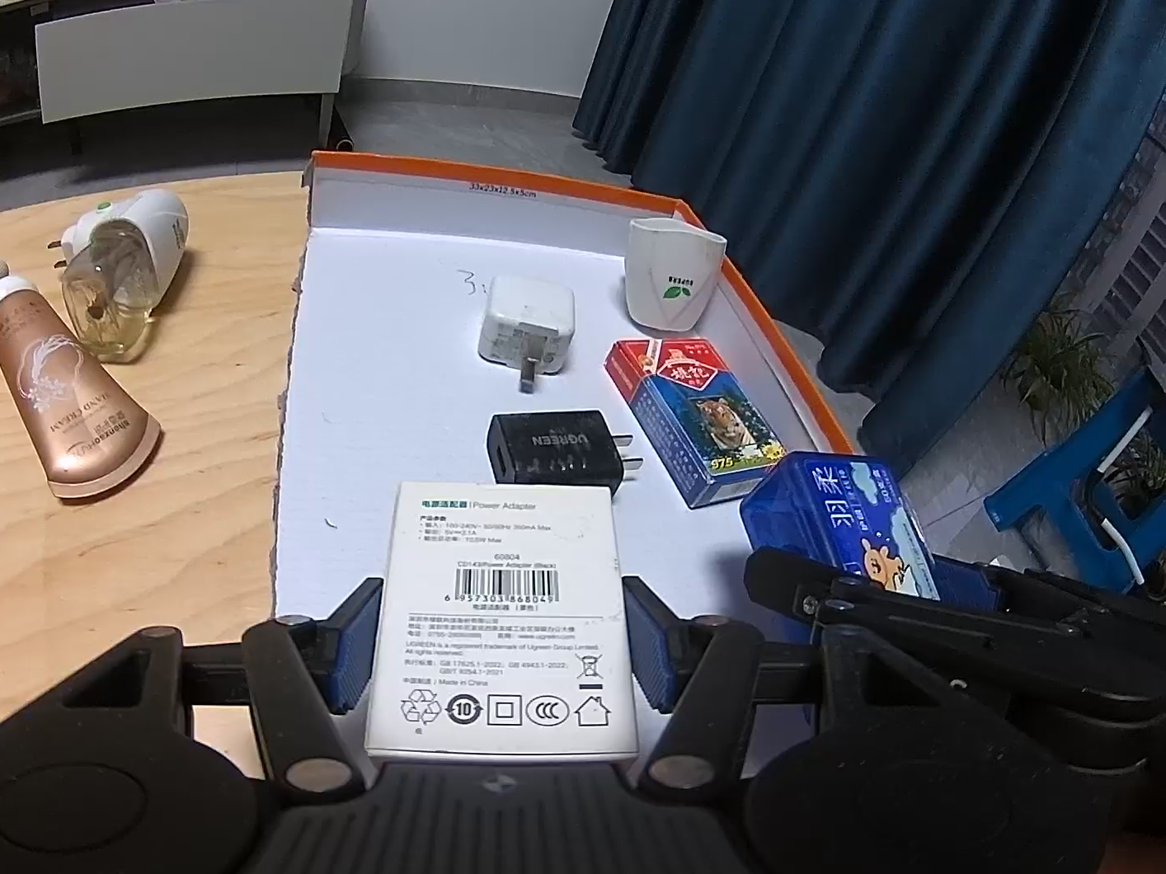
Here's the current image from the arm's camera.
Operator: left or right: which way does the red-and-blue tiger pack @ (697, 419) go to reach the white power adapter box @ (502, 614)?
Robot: left
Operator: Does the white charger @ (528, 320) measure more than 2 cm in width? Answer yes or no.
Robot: yes
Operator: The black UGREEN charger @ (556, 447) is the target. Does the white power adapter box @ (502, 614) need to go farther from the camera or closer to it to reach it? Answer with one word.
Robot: farther
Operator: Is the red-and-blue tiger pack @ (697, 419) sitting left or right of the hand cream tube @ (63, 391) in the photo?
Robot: right
